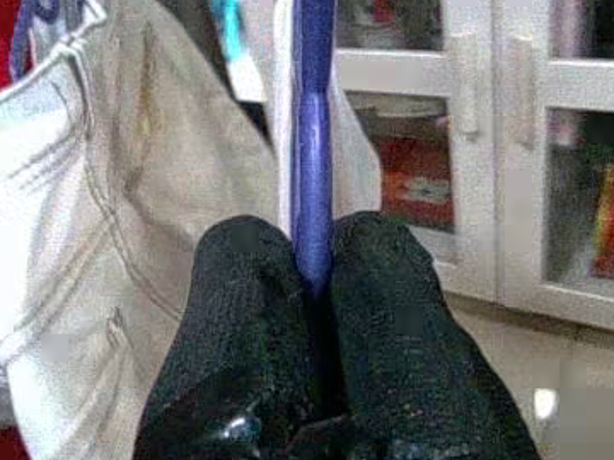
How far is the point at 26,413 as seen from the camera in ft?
0.843

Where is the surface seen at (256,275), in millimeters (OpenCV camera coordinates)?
(-6, 5, 79)

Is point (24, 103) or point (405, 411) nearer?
point (405, 411)

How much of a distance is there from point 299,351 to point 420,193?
114.7cm

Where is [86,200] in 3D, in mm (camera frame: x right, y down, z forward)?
(-90, -12, 274)

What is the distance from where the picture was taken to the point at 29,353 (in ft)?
0.843

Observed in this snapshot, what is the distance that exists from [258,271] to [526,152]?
875 mm

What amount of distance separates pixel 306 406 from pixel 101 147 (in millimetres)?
238

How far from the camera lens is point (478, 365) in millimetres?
73

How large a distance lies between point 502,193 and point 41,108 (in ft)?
2.617

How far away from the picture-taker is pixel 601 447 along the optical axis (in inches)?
37.26

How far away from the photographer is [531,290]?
3.468ft

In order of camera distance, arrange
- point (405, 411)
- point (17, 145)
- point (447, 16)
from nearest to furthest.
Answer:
point (405, 411) → point (17, 145) → point (447, 16)

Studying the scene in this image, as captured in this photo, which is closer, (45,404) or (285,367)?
(285,367)

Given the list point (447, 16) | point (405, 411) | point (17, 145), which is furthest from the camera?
point (447, 16)

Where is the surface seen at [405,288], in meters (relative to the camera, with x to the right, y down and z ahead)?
(0.011, 0.007, 0.078)

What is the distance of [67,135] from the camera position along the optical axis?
261 millimetres

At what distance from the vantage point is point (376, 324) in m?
0.072

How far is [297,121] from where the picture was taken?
95 millimetres

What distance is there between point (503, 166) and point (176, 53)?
2.145 ft

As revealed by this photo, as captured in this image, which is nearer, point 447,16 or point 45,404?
point 45,404

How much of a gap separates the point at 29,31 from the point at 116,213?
0.100 meters

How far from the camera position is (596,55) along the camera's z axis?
2.678 ft
